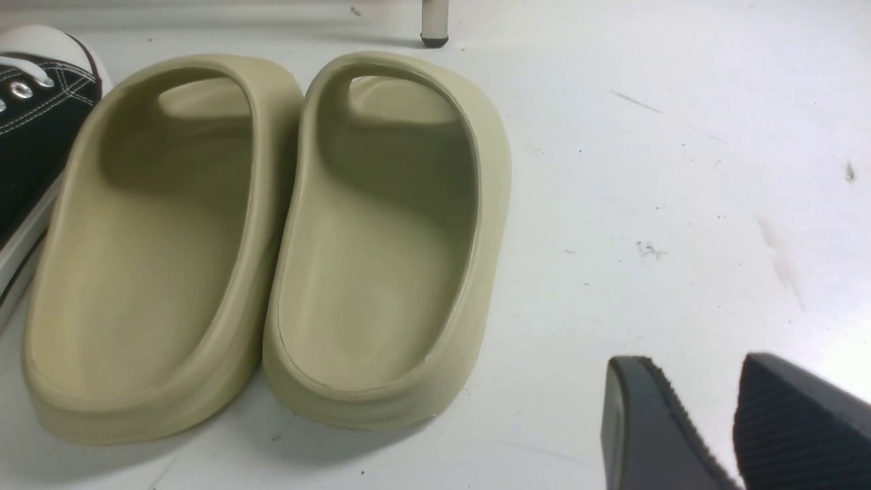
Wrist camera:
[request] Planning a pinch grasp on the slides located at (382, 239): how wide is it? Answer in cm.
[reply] 9.7 cm.
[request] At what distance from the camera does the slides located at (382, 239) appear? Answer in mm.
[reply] 301 mm.
